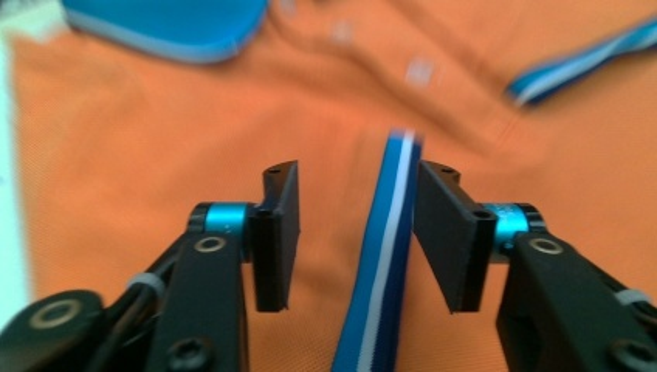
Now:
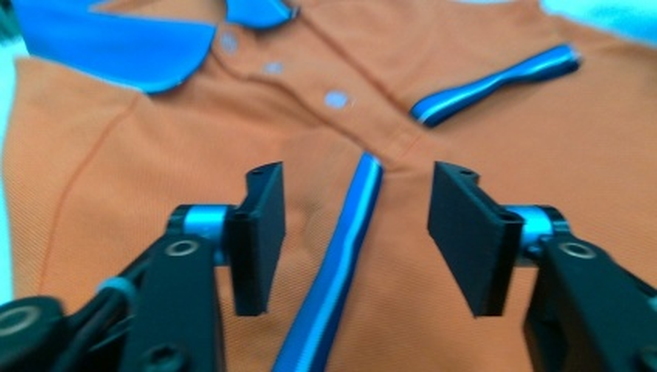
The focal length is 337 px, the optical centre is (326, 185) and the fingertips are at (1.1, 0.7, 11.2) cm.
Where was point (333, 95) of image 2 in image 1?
[414, 71]
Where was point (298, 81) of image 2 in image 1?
[373, 53]
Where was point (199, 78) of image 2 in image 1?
[257, 48]
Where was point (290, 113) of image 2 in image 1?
[364, 92]
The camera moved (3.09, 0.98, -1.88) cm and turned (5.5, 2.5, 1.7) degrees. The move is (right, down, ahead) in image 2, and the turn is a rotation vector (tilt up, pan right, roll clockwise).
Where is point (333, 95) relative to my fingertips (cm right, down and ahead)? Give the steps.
Match in image 1: (414, 71)
Lens distortion: small
Corrected for the turn = (414, 71) rotated by (-5.5, -2.5, -1.7) degrees = (393, 105)
Disparity in x = 393 - 333 = 60 px
Pixels from centre = 393 - 326 = 67 px
Depth = (focal length * move right - pixels from centre * move ahead) / disparity = (337 * 3.09 - 67 * (-1.88)) / 60 = (1041.33 - (-125.96)) / 60 = 1167.29 / 60 = 19.5 cm
Right of the camera = (x - centre x) * depth / focal length = (333 - 326) * 19.5 / 337 = 0.4 cm
Down from the camera = (y - centre y) * depth / focal length = (95 - 185) * 19.5 / 337 = -5.2 cm
From the fingertips = (right, down, depth) - fingertips = (0.4, -5.2, 19.5) - (1.1, 0.7, 11.2) = (-0.7, -5.9, 8.3) cm
Would closing now pinch that exact spot? no
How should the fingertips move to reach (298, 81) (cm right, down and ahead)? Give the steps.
Match in image 1: (373, 53)
Lens distortion: small
Corrected for the turn = (373, 53) rotated by (-5.5, -2.5, -1.7) degrees = (354, 89)
Disparity in x = 354 - 298 = 56 px
Pixels from centre = 354 - 326 = 28 px
Depth = (focal length * move right - pixels from centre * move ahead) / disparity = (337 * 3.09 - 28 * (-1.88)) / 56 = (1041.33 - (-52.64)) / 56 = 1093.97 / 56 = 19.5 cm
Right of the camera = (x - centre x) * depth / focal length = (298 - 326) * 19.5 / 337 = -1.6 cm
Down from the camera = (y - centre y) * depth / focal length = (81 - 185) * 19.5 / 337 = -6.0 cm
From the fingertips = (right, down, depth) - fingertips = (-1.6, -6.0, 19.5) - (1.1, 0.7, 11.2) = (-2.7, -6.7, 8.3) cm
Would closing now pinch that exact spot? no
